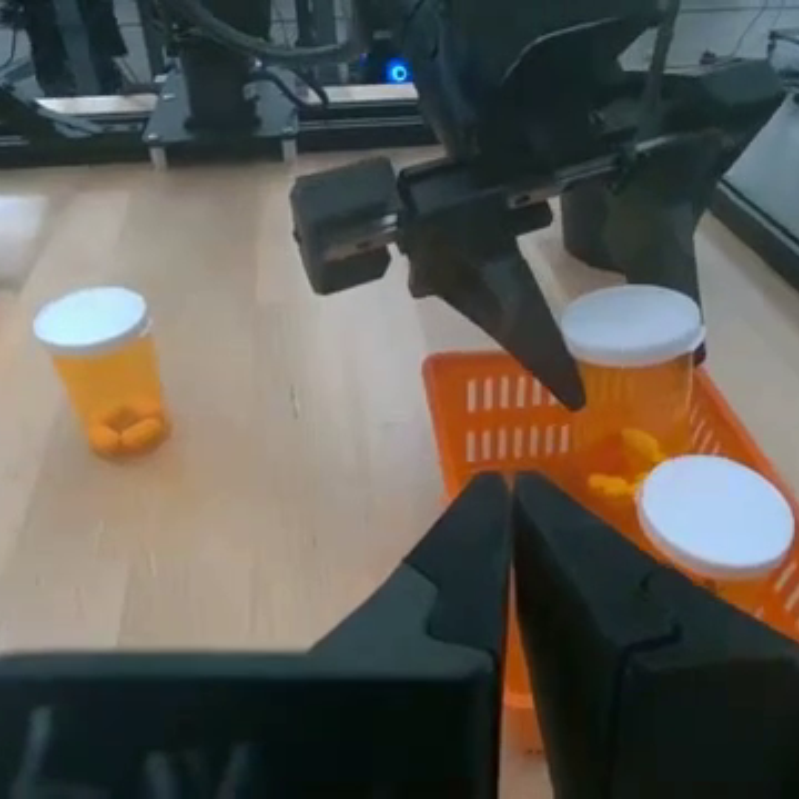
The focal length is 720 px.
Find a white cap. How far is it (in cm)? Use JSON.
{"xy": [717, 518], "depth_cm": 21.7}
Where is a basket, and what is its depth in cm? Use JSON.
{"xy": [500, 420], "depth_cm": 30.9}
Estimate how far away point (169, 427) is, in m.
0.340
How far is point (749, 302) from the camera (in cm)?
43.7
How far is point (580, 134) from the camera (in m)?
0.257
